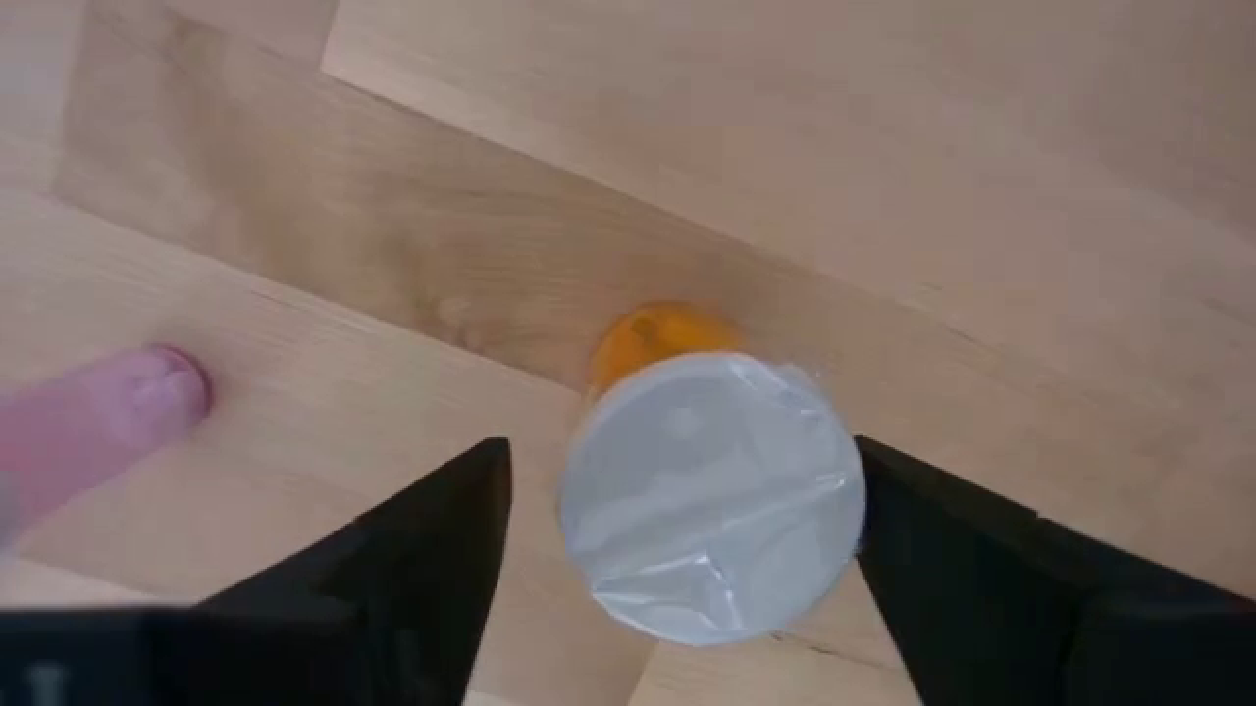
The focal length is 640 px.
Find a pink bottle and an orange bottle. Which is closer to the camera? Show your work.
Pink bottle: at (89, 422), depth ≈ 11.7 cm
Orange bottle: at (711, 491), depth ≈ 9.0 cm
Comparison: 9.0 < 11.7
Closer to the camera: orange bottle
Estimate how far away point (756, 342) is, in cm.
15.4
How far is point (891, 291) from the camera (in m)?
0.152
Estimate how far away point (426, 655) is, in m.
0.069
